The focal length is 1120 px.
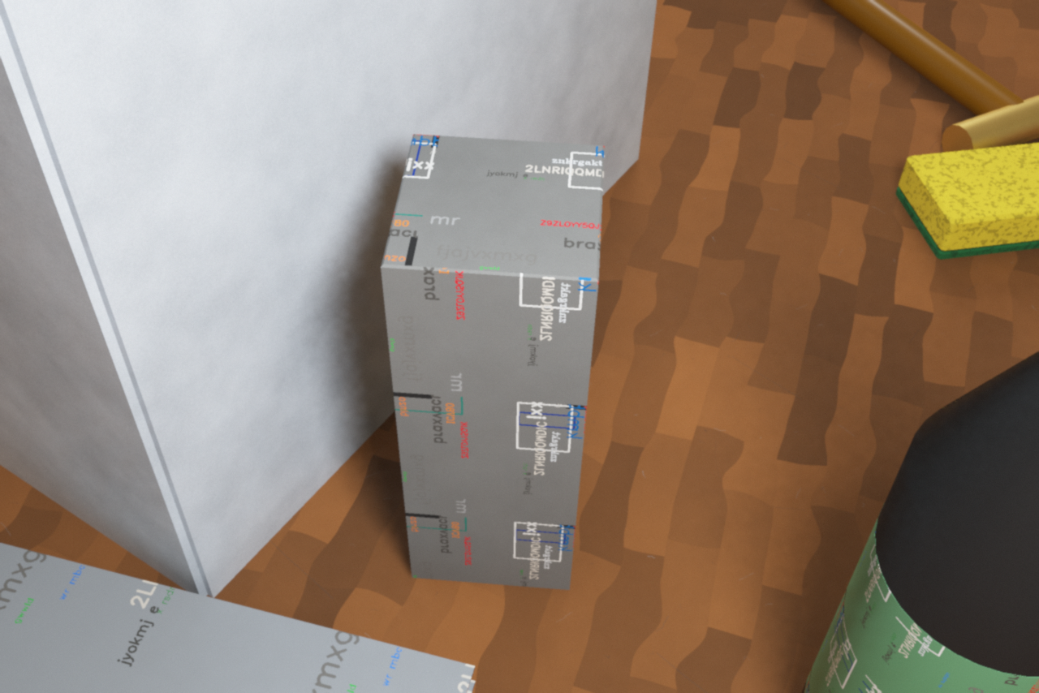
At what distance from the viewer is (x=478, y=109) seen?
520 millimetres

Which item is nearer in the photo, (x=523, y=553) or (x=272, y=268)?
(x=272, y=268)

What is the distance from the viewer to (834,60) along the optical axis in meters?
0.811

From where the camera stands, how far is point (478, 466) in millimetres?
444

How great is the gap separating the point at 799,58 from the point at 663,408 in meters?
0.359

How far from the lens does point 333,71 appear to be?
16.33 inches

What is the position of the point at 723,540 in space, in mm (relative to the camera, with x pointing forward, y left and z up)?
(527, -96, -91)

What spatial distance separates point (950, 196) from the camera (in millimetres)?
658

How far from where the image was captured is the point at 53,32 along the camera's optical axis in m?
0.303

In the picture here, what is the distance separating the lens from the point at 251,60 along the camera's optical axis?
1.229ft

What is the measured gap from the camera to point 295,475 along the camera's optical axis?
51.7 centimetres

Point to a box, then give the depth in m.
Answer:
(493, 351), 0.394 m

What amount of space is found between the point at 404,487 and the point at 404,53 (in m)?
0.176

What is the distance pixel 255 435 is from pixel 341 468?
85 mm

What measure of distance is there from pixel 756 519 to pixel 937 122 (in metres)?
0.369

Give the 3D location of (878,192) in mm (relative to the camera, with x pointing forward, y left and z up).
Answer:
(707, -228, 98)

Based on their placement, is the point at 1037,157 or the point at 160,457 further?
the point at 1037,157
